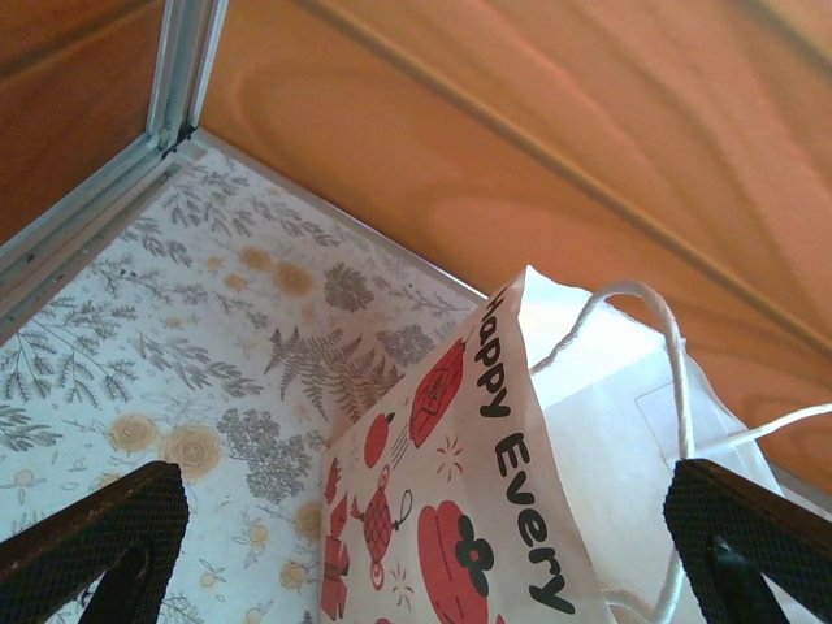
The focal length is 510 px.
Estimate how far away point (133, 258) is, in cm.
43.2
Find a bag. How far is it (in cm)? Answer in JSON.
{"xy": [481, 506], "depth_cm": 20.2}
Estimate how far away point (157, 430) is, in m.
0.367
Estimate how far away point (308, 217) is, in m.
0.564
